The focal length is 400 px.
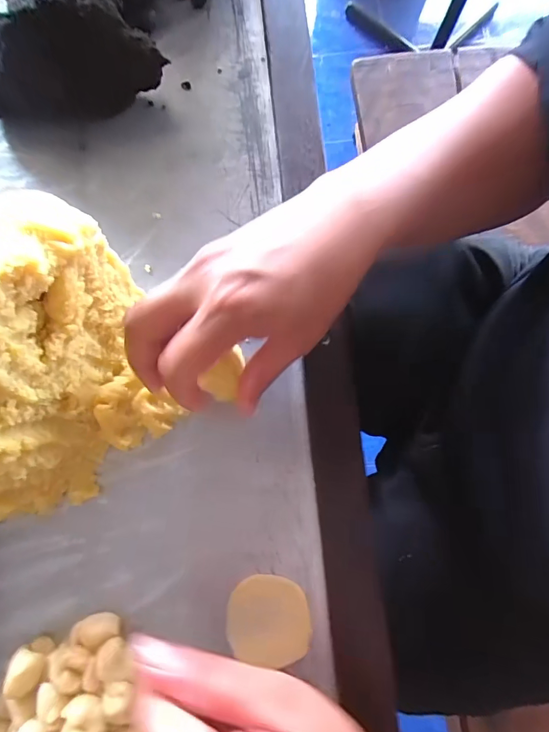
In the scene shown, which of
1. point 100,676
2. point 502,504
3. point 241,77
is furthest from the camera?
point 502,504

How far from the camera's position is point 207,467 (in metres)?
0.28

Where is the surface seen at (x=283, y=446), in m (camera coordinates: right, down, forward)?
(0.006, 0.056, 0.279)

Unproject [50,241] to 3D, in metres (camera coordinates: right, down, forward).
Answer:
(-0.110, -0.061, 0.191)

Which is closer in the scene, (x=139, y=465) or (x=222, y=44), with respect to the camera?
(x=139, y=465)

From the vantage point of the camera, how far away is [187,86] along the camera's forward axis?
33.1 centimetres

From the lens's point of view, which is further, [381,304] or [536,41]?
[381,304]

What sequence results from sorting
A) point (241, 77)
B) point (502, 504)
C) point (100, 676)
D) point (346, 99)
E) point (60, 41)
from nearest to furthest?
point (100, 676) < point (60, 41) < point (241, 77) < point (502, 504) < point (346, 99)

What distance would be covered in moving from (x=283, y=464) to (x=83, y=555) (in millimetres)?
149

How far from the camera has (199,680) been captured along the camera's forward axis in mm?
180

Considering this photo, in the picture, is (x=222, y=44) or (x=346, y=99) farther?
(x=346, y=99)

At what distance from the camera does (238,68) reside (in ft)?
1.10

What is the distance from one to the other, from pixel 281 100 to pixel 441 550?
418mm

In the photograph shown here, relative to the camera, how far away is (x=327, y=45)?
3.852 feet

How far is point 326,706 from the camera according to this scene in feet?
0.61

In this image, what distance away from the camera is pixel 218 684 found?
0.18m

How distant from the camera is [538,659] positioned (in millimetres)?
358

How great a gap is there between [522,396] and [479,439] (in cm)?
5.2

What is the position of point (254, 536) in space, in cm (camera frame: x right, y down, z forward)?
(-1.4, 11.5, 26.8)

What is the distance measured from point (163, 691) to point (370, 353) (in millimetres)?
311

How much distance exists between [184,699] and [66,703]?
0.10 meters

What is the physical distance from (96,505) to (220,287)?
18.1cm

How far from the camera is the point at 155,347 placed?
22.2 centimetres
